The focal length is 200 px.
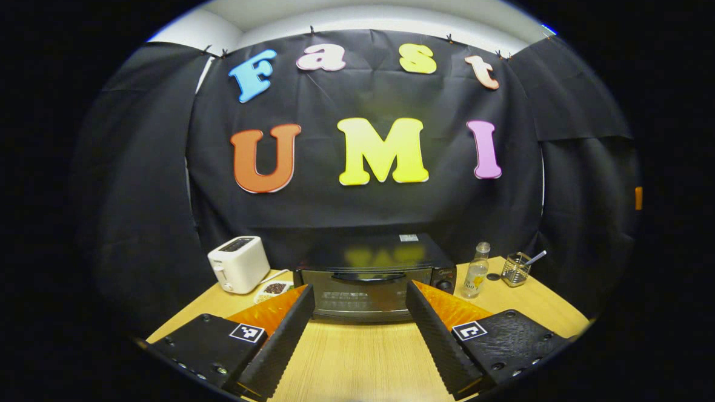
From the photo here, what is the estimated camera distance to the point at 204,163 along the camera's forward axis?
24.49 inches

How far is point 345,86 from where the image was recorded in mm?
664

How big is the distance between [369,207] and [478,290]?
1.579 feet

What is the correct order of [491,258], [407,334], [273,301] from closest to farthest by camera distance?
[273,301], [407,334], [491,258]

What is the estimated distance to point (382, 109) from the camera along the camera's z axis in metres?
0.68

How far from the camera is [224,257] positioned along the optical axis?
1.421 feet

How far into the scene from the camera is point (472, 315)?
0.08 metres

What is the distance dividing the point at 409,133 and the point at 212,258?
2.730 feet

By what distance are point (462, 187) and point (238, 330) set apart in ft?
2.64

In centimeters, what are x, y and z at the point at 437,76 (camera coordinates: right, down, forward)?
(36.1, -65.1, 65.5)

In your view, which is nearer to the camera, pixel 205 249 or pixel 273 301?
pixel 273 301

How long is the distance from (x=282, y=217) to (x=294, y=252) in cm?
15.9

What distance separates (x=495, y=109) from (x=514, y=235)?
0.71 metres

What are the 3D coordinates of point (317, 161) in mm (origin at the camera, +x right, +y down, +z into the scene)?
(-146, -163, 686)

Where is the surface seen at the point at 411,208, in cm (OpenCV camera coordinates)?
(20.0, 3.2, 70.2)

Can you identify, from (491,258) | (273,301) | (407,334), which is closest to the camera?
(273,301)

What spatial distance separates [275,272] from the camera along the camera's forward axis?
0.64m

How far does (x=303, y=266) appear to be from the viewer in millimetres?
352

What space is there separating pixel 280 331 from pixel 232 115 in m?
0.92

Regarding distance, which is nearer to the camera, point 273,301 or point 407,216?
point 273,301

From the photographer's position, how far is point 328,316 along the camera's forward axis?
0.36 metres

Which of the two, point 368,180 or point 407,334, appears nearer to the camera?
point 407,334

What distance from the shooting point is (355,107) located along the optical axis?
679mm
